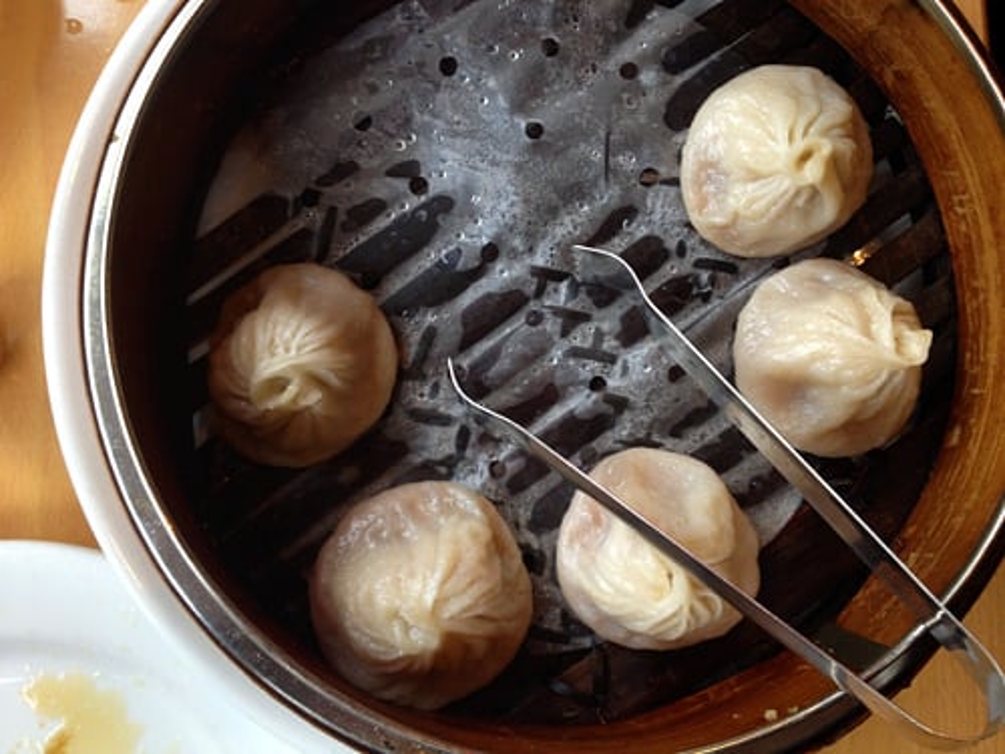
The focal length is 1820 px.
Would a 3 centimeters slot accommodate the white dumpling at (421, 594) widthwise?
No.

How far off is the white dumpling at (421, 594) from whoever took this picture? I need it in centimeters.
I'd estimate 43.1 centimeters.

